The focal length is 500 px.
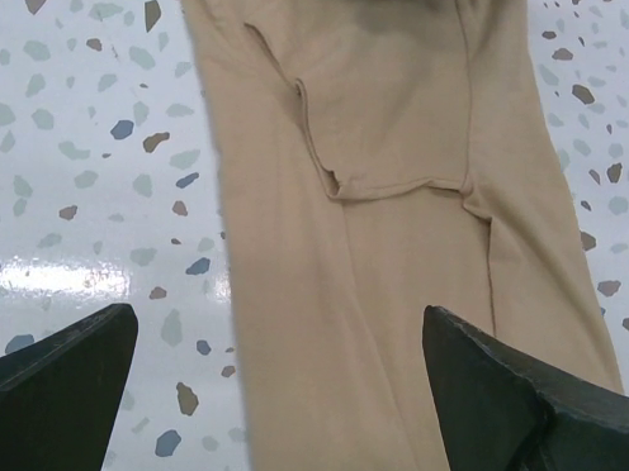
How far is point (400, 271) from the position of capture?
0.331 m

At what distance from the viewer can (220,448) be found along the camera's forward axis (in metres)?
0.282

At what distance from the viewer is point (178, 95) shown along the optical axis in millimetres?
333

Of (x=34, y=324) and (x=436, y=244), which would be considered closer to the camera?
(x=34, y=324)

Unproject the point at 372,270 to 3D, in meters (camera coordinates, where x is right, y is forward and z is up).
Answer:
(0.038, 0.326, -0.023)

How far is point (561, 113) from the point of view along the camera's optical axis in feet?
1.317

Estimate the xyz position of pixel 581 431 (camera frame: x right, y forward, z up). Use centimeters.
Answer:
(3.6, 6.7, -2.7)

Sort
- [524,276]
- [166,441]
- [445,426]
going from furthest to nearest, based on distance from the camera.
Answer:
[524,276]
[166,441]
[445,426]

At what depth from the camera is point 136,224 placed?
1.000ft

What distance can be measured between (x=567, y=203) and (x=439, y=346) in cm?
29.6

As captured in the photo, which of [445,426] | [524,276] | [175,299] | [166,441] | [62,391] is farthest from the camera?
[524,276]

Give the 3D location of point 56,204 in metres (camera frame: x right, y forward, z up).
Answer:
(-0.158, 0.297, 0.019)

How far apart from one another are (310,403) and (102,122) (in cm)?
22.2

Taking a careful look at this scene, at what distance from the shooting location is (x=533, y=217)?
14.17 inches

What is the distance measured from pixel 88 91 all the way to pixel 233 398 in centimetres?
21.8

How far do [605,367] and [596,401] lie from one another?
1.041ft

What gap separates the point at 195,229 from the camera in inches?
12.29

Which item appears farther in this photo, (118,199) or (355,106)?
(355,106)

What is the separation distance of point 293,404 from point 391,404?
61mm

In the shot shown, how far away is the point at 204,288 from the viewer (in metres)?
0.304

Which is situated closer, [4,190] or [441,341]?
[441,341]

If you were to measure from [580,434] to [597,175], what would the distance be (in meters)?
0.384

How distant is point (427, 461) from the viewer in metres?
0.304
